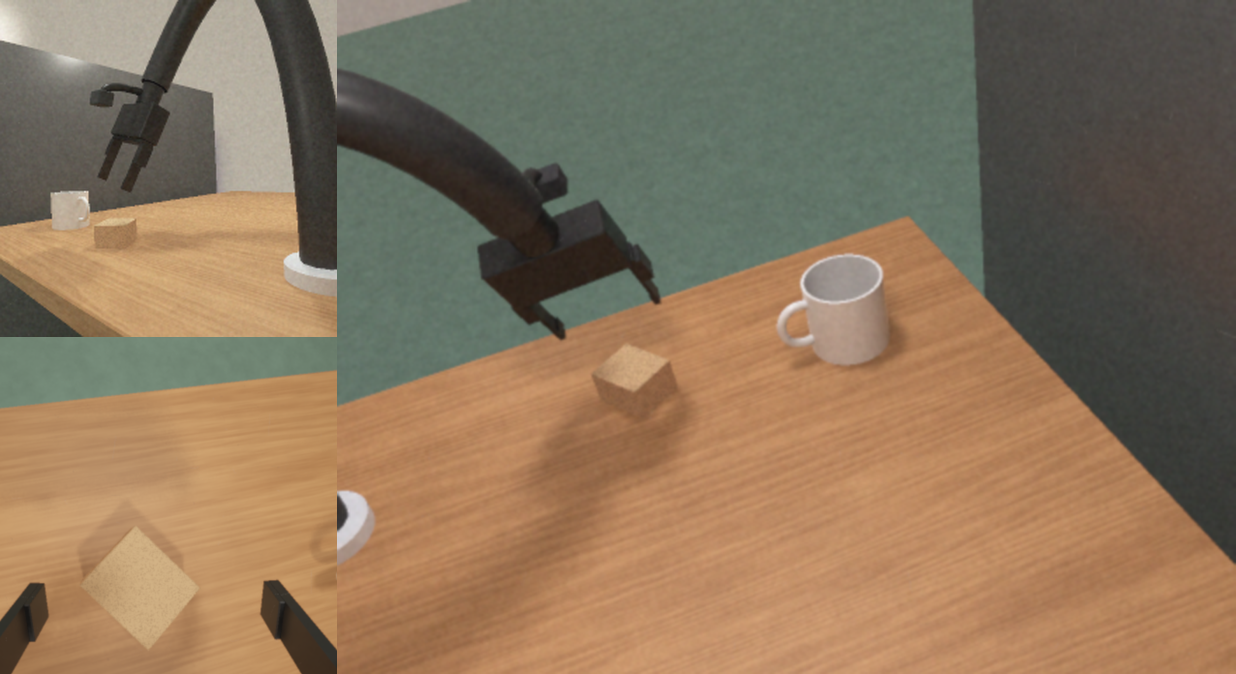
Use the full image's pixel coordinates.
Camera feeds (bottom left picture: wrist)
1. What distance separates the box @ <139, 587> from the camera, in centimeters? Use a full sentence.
From the lens, the box @ <139, 587> is about 19.4 cm away.
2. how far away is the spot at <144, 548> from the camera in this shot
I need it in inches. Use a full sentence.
Along the camera's viewing axis, the spot at <144, 548> is 7.8 in out.
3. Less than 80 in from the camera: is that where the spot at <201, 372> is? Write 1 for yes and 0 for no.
1
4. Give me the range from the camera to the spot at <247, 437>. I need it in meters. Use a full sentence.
Measured from the camera, the spot at <247, 437> is 0.276 m away.
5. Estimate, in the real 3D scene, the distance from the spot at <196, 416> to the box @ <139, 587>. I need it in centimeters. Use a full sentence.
The distance of the spot at <196, 416> from the box @ <139, 587> is about 16.6 cm.
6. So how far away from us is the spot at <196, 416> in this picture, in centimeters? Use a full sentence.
The distance between the lens and the spot at <196, 416> is 26.6 cm.
